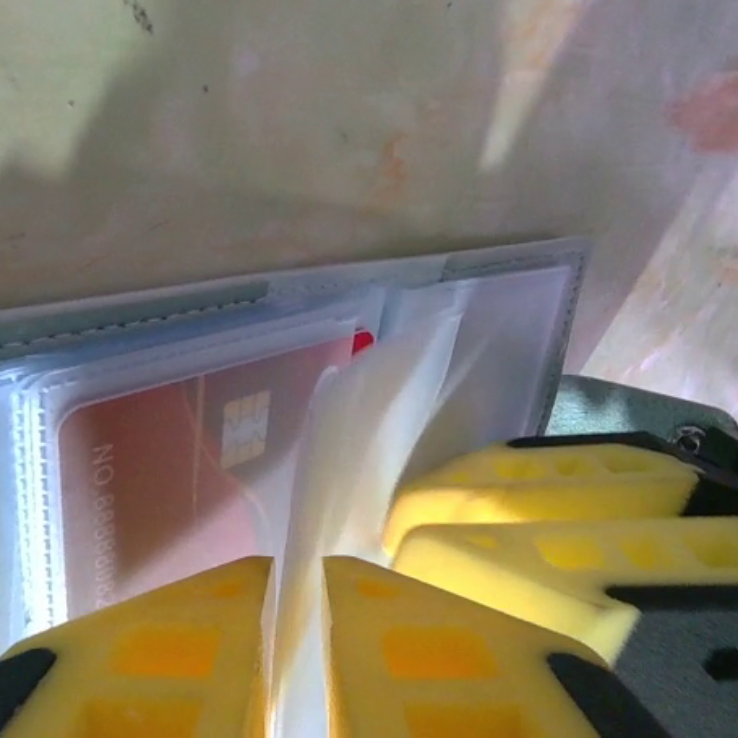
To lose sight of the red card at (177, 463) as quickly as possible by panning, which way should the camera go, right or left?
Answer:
right
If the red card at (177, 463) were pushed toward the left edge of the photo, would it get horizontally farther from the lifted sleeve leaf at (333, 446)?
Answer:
yes
